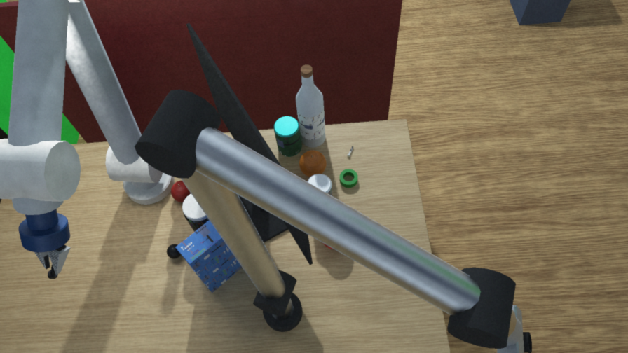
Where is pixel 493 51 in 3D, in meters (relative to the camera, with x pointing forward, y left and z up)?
(2.680, -0.992, 0.690)

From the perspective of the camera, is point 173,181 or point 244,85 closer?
point 173,181

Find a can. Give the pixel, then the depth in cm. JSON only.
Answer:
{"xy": [288, 136], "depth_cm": 137.3}

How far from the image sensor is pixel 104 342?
1.215m

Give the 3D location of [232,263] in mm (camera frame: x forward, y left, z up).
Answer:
(1236, 208, -222)

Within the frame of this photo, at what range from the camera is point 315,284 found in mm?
1260

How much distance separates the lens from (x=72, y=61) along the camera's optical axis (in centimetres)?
104.4

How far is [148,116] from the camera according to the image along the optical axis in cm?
190.9

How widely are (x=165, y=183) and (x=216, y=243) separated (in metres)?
0.383

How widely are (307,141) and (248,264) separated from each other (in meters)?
0.650

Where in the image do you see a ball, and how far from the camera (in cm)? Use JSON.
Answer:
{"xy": [173, 251], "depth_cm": 128.8}

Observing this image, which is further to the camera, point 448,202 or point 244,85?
point 448,202

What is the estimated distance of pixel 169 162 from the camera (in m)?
0.572

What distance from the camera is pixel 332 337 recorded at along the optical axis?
1189mm

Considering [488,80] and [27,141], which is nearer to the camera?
[27,141]

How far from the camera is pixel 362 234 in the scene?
0.589 metres

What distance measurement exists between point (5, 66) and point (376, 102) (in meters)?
1.513

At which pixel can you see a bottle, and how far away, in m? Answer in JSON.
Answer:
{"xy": [310, 110], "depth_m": 1.324}

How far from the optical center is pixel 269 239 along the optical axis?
4.353 feet

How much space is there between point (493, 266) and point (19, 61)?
6.071 ft
